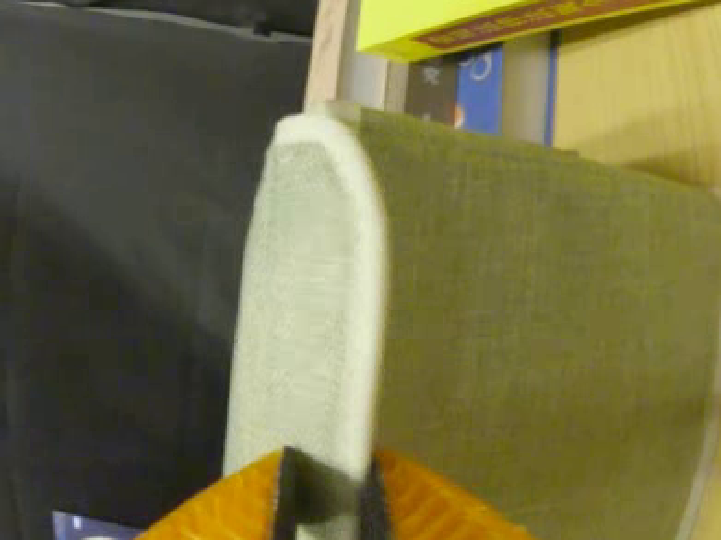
Please tell me the depth of the spot at pixel [642, 478] as seen from the camera. Report lengths in cm.
Answer: approx. 18.5cm
If I'm looking through this camera, how far away is the spot at pixel [443, 45]? Report lengths in cm.
Answer: approx. 30.9cm
Find the real distance, not the image one, between the spot at pixel [111, 131] and the spot at pixel [371, 478]. Report lengths in cm.
Answer: approx. 86.3cm
Between the spot at pixel [594, 253] and the spot at pixel [187, 417], what's closest to the camera?
Answer: the spot at pixel [594, 253]
Roughly how far is the spot at pixel [642, 478] from the spot at pixel [594, 253] in the actual scene? Report lengths in cm.
Answer: approx. 10.0cm
Which has the lower depth value, the spot at pixel [683, 443] or the spot at pixel [111, 131]?
Answer: the spot at pixel [683, 443]
How far are the spot at pixel [187, 417] and the spot at pixel [683, 443] from each other? Report lengths in cm.
Answer: approx. 87.3cm
